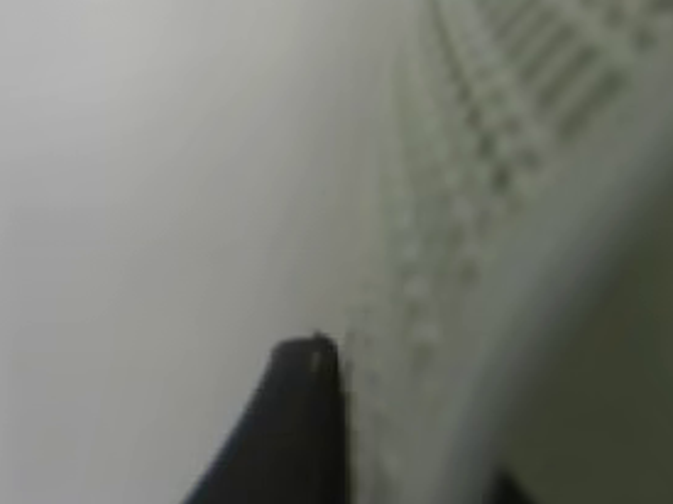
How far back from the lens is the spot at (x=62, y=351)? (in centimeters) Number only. 20.6
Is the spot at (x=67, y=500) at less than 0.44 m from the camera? yes
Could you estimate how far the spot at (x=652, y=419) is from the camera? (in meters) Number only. 0.179
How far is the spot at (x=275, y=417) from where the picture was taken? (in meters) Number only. 0.101
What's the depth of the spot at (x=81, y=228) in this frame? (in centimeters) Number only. 19.8
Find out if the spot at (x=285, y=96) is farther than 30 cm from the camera no
